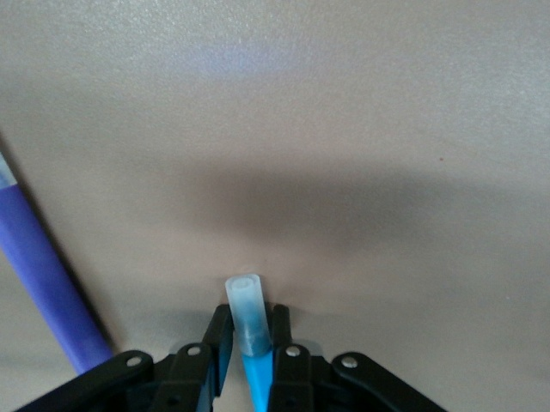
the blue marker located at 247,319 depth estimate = 145 mm
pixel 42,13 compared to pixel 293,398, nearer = pixel 293,398
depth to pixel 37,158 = 133 mm
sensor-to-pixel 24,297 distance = 151 mm
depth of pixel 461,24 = 123 mm
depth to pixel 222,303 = 155 mm
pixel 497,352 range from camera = 169 mm
